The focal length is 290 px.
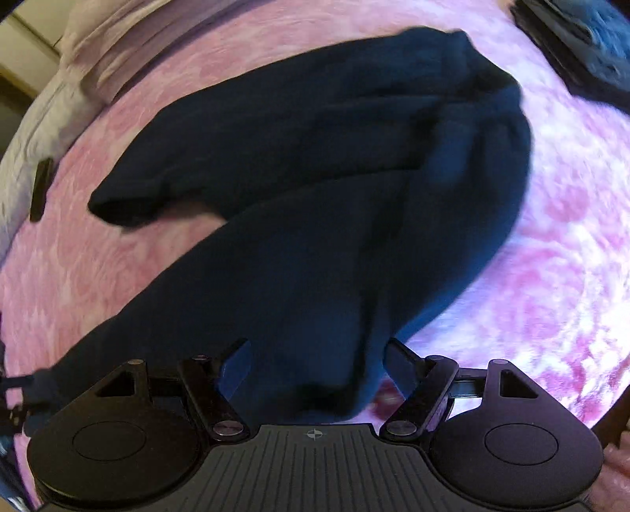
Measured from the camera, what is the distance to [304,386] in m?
0.16

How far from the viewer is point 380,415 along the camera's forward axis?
15.8cm

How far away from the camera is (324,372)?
0.519 ft

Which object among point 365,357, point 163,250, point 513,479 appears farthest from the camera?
point 163,250

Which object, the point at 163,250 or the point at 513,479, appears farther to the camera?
the point at 163,250

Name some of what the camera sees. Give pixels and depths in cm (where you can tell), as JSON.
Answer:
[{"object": "dark navy garment", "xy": [315, 189]}, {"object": "pink patterned bedspread", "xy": [559, 244], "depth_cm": 16.1}, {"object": "folded lilac blanket", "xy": [118, 43]}]

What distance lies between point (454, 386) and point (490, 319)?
11.8 centimetres

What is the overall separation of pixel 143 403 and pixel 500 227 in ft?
0.67

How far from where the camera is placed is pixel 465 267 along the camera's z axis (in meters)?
0.16

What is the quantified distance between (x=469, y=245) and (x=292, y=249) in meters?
0.11

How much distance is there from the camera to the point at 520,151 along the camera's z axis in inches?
6.46

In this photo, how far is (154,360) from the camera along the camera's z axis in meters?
0.17

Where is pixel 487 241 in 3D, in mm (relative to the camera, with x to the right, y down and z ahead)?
(112, -20, 162)

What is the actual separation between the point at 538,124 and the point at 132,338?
388mm

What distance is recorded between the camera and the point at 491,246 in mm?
164

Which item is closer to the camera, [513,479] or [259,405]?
[513,479]

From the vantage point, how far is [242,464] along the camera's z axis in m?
0.05

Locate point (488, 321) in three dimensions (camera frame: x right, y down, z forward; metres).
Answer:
(0.119, 0.033, 0.170)
